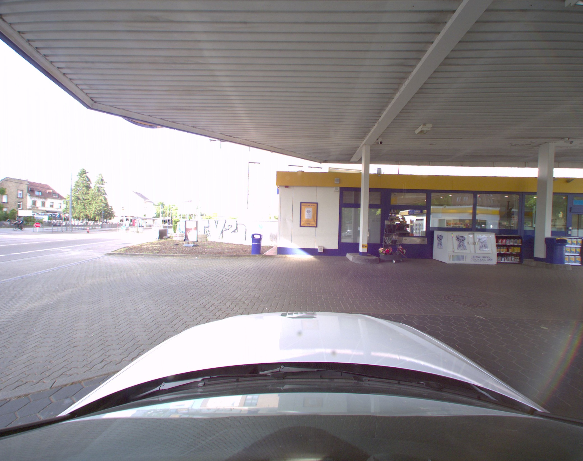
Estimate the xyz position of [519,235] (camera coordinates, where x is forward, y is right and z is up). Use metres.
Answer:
(8.69, 8.91, -0.26)

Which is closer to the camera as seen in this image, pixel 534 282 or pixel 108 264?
pixel 534 282

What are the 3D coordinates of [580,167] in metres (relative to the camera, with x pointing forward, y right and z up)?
(10.45, 13.65, 2.92)

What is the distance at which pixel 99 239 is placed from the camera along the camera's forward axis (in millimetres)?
21399

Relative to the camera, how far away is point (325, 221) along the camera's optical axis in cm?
934

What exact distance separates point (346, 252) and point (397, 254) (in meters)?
2.00

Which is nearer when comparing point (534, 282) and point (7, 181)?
point (534, 282)

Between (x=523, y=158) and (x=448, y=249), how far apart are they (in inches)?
251

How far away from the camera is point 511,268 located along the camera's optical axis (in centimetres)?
757

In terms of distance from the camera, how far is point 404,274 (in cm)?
654

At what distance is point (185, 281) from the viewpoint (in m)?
5.87

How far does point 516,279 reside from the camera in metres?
6.20

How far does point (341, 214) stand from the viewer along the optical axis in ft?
30.7

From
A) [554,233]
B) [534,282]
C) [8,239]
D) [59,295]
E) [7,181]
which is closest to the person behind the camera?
[59,295]

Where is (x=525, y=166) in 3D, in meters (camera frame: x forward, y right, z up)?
(10.52, 11.07, 2.99)

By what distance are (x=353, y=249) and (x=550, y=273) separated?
6155mm

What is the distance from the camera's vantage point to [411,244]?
9251 millimetres

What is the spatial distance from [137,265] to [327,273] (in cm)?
723

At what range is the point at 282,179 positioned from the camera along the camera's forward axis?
365 inches

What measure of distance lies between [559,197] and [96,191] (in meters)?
88.1

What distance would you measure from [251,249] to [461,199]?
11541mm

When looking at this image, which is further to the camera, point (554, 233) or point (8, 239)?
point (8, 239)

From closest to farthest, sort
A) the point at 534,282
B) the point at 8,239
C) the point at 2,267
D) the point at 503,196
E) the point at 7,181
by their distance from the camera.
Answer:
the point at 534,282 < the point at 2,267 < the point at 503,196 < the point at 8,239 < the point at 7,181
